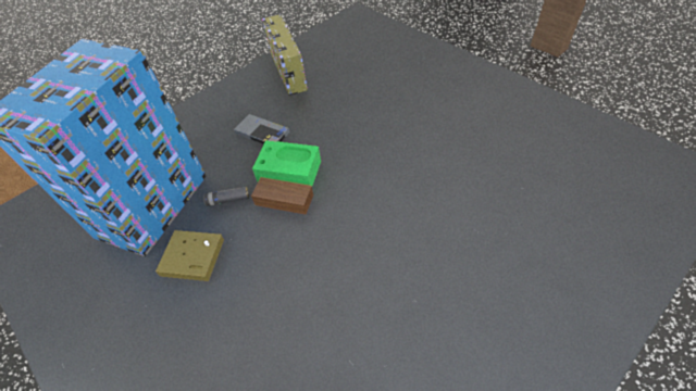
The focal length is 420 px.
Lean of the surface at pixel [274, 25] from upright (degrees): 90
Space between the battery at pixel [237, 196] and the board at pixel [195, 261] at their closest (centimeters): 5.5
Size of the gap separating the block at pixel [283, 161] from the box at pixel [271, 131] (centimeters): 1.6
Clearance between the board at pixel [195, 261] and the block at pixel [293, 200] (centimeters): 7.6
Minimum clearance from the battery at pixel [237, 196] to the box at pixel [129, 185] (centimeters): 3.0
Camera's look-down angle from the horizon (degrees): 52
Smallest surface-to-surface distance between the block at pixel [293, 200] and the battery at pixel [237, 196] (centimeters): 1.3
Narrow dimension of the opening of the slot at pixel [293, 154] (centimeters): 3.3
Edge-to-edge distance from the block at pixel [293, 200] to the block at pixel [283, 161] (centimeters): 0.6
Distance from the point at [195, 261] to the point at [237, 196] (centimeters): 12.6
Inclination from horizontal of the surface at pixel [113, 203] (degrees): 90
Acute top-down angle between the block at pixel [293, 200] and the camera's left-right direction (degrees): 15
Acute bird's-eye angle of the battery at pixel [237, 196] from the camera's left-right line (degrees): 10
